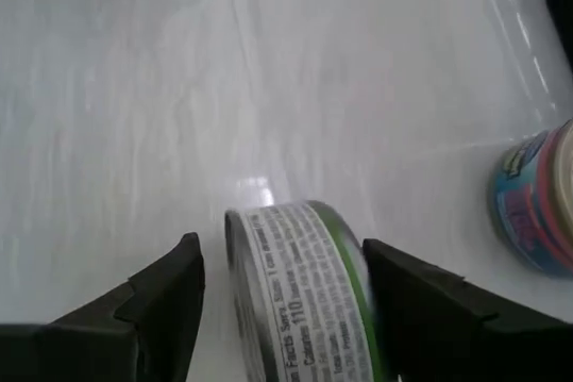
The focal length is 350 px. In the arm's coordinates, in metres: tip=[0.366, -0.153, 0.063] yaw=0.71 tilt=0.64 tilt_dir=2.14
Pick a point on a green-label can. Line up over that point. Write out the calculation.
Green-label can: at (306, 287)
Going straight down, the gripper lands at: (286, 252)
Offset right in the image: about -0.001 m
Offset up in the image: about -0.011 m
Image right, in the arm's axes = (cos(yaw), sin(yaw)) = (cos(0.71), sin(0.71)) = (0.758, 0.652)
Image up, in the arm's axes = (-sin(yaw), cos(yaw)) = (-0.652, 0.758)
Move = offset right * image right + offset up * image up = -0.001 * (0.758, 0.652) + (-0.011) * (-0.652, 0.758) = (0.006, -0.009) m
Target = tip + move = (0.366, -0.153) + (0.006, -0.009) = (0.372, -0.162) m
Distance to move = sqrt(0.006^2 + (-0.009)^2) = 0.011 m
Lined up before the move (within 0.02 m)? 0.011 < 0.02, so yes
